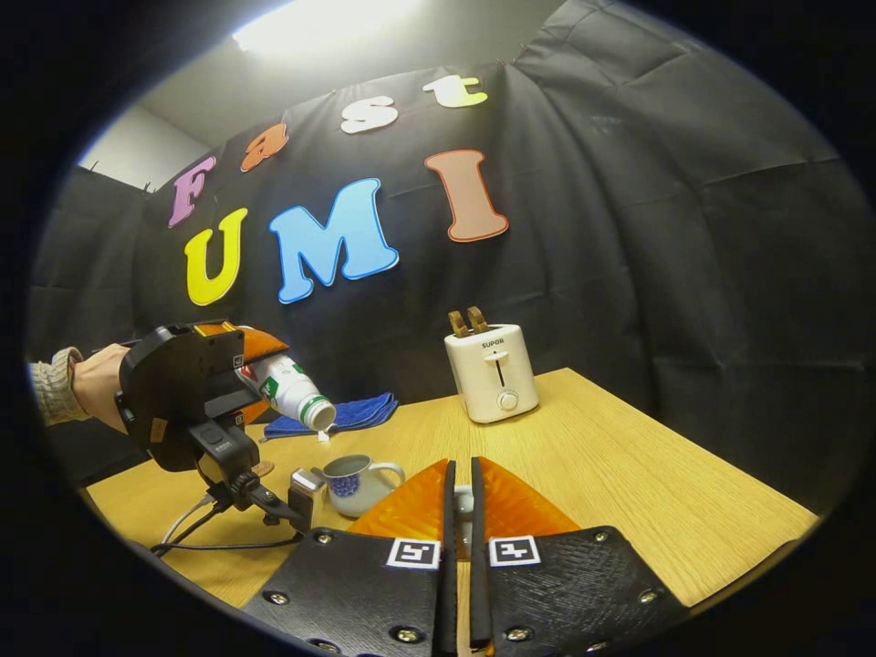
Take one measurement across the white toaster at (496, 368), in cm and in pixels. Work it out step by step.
True span ~ 11.9 cm
Edges: (455, 380), (528, 360)
Span in the image = sqrt((528 - 455)**2 + (380 - 360)**2) = 76 px
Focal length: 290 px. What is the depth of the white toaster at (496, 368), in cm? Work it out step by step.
Distance from the camera = focal length * true span / span in the image = 290 * 11.9 / 76 = 45.4 cm
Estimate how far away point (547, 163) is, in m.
0.632
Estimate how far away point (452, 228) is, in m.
0.669
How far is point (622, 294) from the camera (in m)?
0.567
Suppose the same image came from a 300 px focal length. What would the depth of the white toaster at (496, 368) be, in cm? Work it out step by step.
Distance from the camera = focal length * true span / span in the image = 300 * 11.9 / 76 = 47.0 cm
